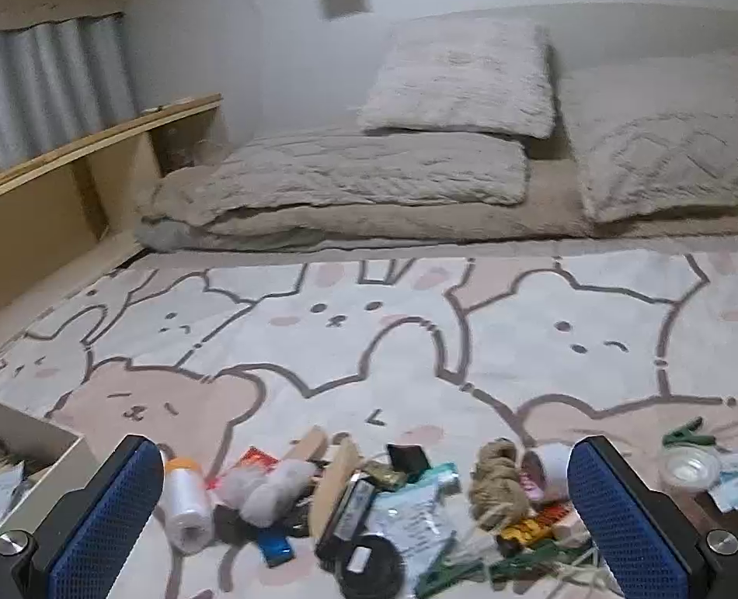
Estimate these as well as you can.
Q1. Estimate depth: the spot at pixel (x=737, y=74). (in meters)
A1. 0.666 meters

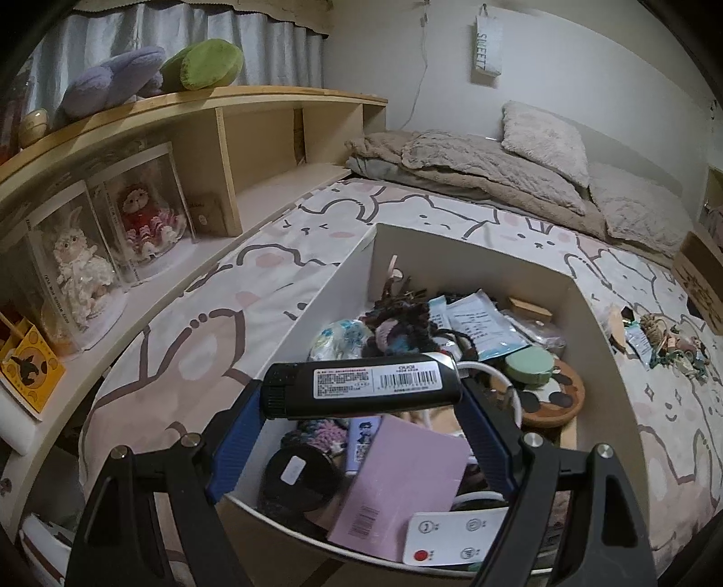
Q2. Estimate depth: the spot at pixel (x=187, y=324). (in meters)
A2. 0.301 meters

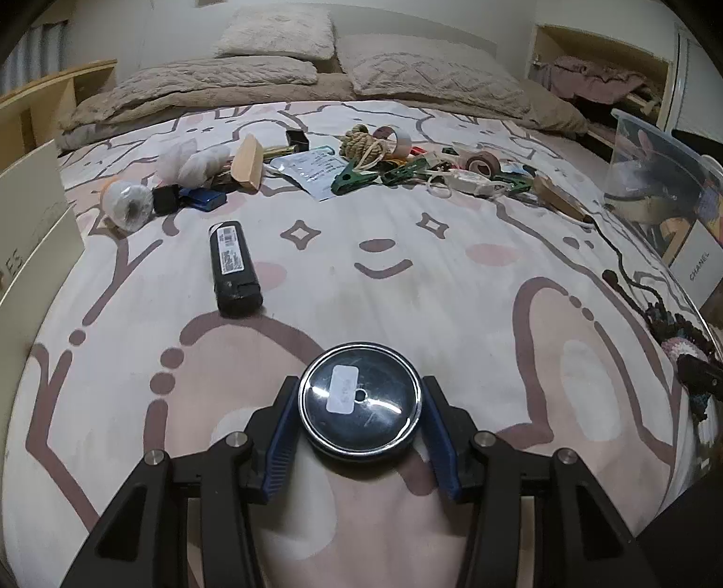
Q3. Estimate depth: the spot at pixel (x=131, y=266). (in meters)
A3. 0.158 meters

